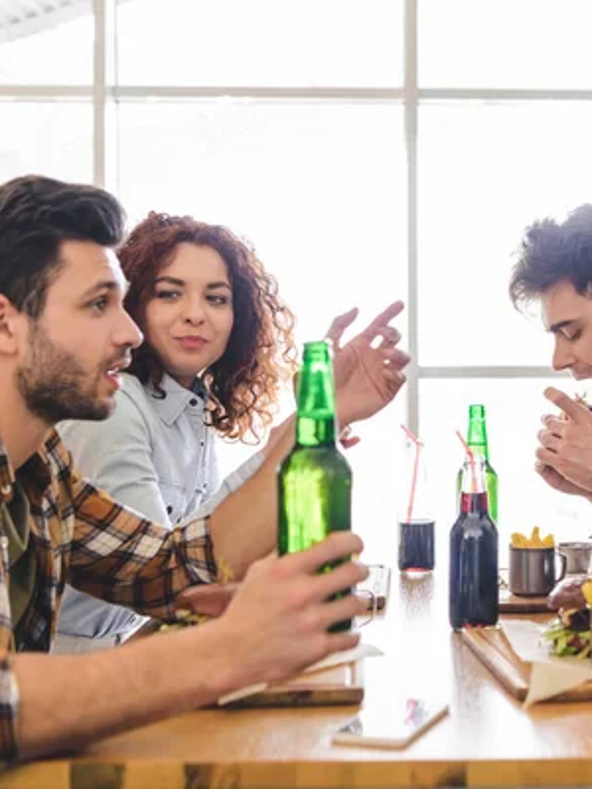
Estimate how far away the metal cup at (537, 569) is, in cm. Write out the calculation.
Edges: (508, 574), (560, 574)
Actual span ≈ 8.5 cm
Apparent span = 560 - 508 = 52 px
Focal length ≈ 1170 px
Depth = focal length · actual span / apparent span = 1170 · 8.5 / 52 = 191.2 cm
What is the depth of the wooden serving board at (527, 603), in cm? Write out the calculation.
Edges: (498, 601), (549, 603)
Actual span ≈ 7.9 cm
Apparent span = √((549 - 498)² + (603 - 601)²) = 51 px
Depth = focal length · actual span / apparent span = 1170 · 7.9 / 51 = 181.2 cm
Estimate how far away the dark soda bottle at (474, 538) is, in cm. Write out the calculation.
Edges: (466, 446), (465, 627)
Actual span ≈ 25.5 cm
Apparent span = √((466 - 465)² + (627 - 446)²) = 181 px
Depth = focal length · actual span / apparent span = 1170 · 25.5 / 181 = 164.8 cm
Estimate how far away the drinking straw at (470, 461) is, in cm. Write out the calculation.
Edges: (458, 430), (462, 492)
Actual span ≈ 9.0 cm
Apparent span = √((462 - 458)² + (492 - 430)²) = 62 px
Depth = focal length · actual span / apparent span = 1170 · 9.0 / 62 = 169.8 cm
